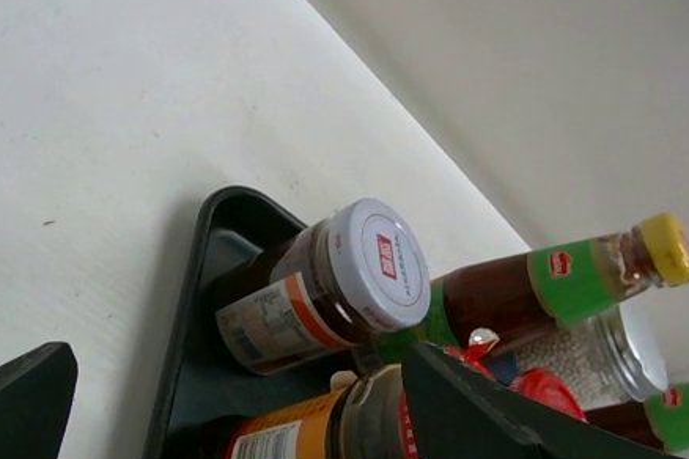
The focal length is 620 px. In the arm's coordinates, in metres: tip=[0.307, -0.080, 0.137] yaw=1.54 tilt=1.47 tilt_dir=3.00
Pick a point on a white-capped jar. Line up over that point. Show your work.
White-capped jar: pixel (342, 283)
Going straight down, the gripper lands at: (9, 457)
Offset right in the picture ≈ 0.088 m
Offset up in the picture ≈ 0.073 m
Picture right, in the arm's axes = (cos(yaw), sin(yaw)) = (cos(1.54), sin(1.54)) = (0.031, 1.000)
Picture up, in the arm's axes = (-sin(yaw), cos(yaw)) = (-1.000, 0.031)
Move = offset right · picture right + offset up · picture up = 0.088 · (0.031, 1.000) + 0.073 · (-1.000, 0.031) = (-0.070, 0.090) m
New position = tip + move = (0.307, -0.080) + (-0.070, 0.090) = (0.237, 0.010) m
Length of the move = √((-0.070)² + 0.090²) = 0.114 m
Lined up before the move (within 0.02 m)? 0.114 ≥ 0.02, so no
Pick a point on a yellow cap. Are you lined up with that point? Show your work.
Yellow cap: pixel (664, 236)
Going straight down, the gripper lands at: (9, 457)
Offset right in the picture ≈ 0.188 m
Offset up in the picture ≈ 0.094 m
Picture right, in the arm's axes = (cos(yaw), sin(yaw)) = (cos(1.54), sin(1.54)) = (0.031, 1.000)
Picture up, in the arm's axes = (-sin(yaw), cos(yaw)) = (-1.000, 0.031)
Move = offset right · picture right + offset up · picture up = 0.188 · (0.031, 1.000) + 0.094 · (-1.000, 0.031) = (-0.088, 0.191) m
New position = tip + move = (0.307, -0.080) + (-0.088, 0.191) = (0.219, 0.111) m
Length of the move = √((-0.088)² + 0.191²) = 0.210 m
Lined up (within 0.02 m)? 0.210 ≥ 0.02, so no
